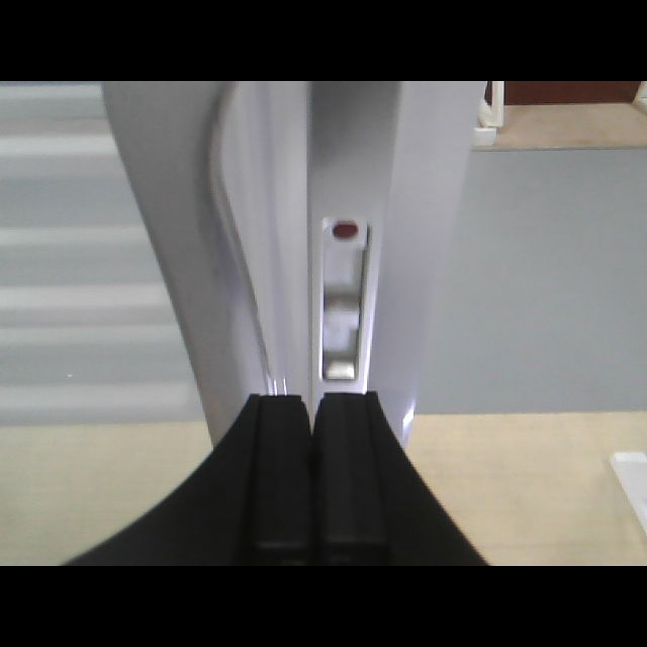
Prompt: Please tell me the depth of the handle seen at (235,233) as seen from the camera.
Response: 14.7 centimetres

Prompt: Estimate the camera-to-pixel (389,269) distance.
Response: 16.5 centimetres

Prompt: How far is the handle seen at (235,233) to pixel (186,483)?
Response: 8.2 centimetres

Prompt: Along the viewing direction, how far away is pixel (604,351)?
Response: 138.9 centimetres

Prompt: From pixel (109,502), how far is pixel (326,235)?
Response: 112.2 centimetres

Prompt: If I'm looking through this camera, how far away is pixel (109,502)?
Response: 108.4 centimetres

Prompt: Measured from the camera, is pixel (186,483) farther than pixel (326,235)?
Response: no

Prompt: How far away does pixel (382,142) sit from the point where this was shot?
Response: 13.5 centimetres

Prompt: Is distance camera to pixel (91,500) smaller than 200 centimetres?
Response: yes

